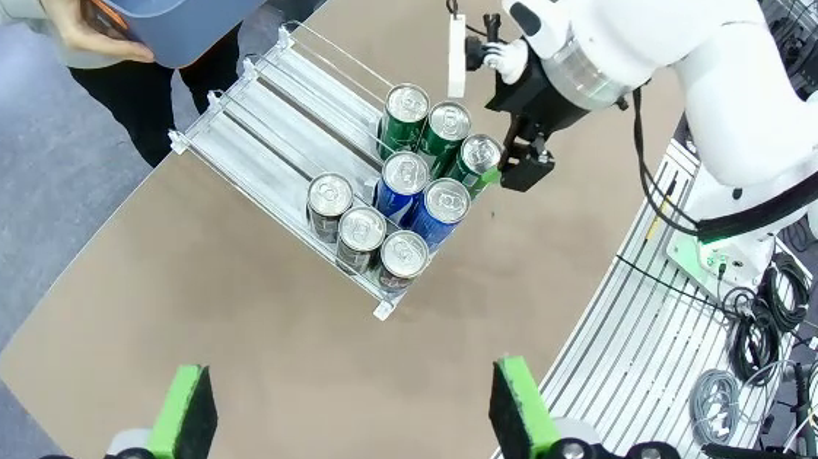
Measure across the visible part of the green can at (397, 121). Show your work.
Actual size: about 4.8 cm
Opposite edges: (383, 117), (422, 128)
Size in pixels = sqrt((422 - 383)^2 + (128 - 117)^2) = 41 px
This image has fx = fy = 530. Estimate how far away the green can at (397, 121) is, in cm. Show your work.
Depth = focal length * actual size / size in pixels = 530 * 4.8 / 41 = 62.0 cm
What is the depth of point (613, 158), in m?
0.75
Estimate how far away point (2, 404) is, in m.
1.33
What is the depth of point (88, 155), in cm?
163.2
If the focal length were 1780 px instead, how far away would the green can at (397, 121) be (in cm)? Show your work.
Depth = focal length * actual size / size in pixels = 1780 * 4.8 / 41 = 208.4 cm
